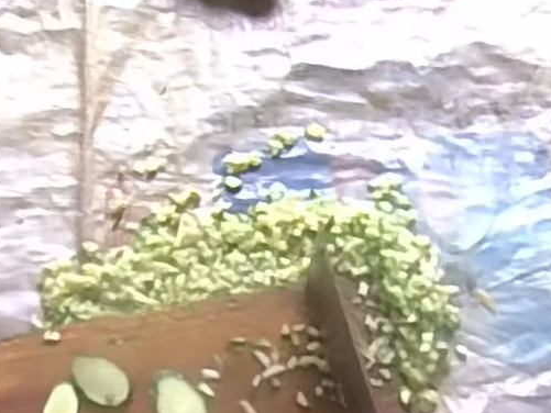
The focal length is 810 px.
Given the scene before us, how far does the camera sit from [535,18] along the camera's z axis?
876mm

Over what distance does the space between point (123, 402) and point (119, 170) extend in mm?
215

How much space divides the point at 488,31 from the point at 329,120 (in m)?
0.206

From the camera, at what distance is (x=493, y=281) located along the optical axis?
74.8cm

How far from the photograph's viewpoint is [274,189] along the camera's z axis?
2.530 ft

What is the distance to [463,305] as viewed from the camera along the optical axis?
2.437 ft

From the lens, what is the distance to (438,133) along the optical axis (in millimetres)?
811

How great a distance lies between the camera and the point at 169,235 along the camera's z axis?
73.4cm

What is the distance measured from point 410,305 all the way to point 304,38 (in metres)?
0.295

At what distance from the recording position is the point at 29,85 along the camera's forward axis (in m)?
0.793

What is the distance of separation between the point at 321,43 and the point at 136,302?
32.5 centimetres

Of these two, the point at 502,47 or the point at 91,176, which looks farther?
the point at 502,47

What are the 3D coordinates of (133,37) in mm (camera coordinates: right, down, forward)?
(-144, -171, 808)

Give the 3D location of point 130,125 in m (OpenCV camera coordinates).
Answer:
(-0.140, -0.078, 0.775)

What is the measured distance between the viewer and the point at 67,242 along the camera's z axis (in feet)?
2.405

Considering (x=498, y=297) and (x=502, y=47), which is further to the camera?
(x=502, y=47)

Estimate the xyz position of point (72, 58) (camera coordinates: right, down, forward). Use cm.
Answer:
(-20.5, -14.9, 80.3)

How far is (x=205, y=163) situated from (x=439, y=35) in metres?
0.285

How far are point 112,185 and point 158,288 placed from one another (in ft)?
0.367

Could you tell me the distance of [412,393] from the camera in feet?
2.293
